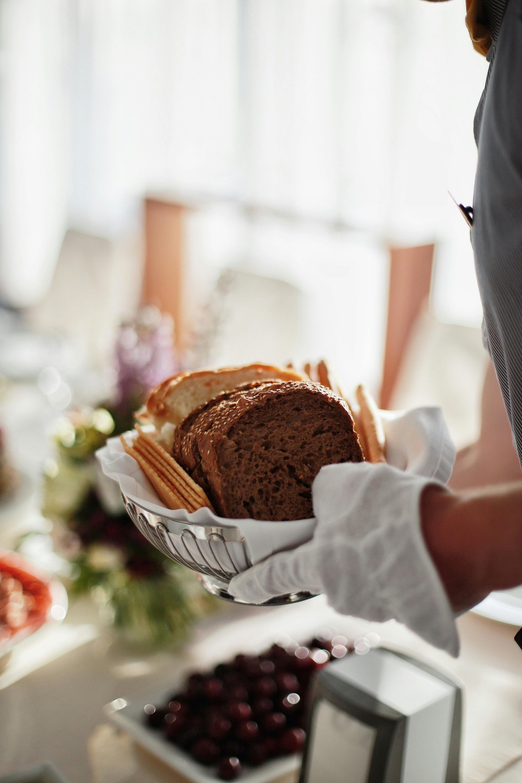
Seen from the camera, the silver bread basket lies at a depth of 23.5in.
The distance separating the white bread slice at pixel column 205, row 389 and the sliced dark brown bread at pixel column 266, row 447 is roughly 4.2in.
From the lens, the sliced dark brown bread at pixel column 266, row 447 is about 24.8in away.
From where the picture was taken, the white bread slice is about 28.4in away.
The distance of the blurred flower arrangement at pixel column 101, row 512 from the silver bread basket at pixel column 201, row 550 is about 19.7in.
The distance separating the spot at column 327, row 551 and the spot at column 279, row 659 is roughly 18.4in.
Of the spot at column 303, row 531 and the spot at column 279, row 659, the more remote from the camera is the spot at column 279, row 659.
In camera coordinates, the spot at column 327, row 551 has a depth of 21.7in.
